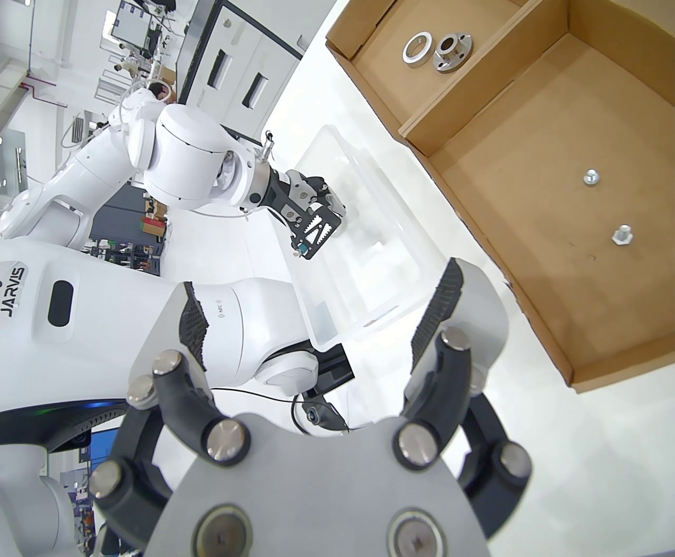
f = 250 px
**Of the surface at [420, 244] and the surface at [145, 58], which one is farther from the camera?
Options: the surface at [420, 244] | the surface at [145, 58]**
the surface at [145, 58]

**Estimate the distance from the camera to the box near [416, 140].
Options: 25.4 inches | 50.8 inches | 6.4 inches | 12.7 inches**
12.7 inches

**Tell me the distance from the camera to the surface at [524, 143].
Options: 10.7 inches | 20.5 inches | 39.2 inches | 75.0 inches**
10.7 inches

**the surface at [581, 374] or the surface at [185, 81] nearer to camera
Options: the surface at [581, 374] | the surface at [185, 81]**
the surface at [581, 374]

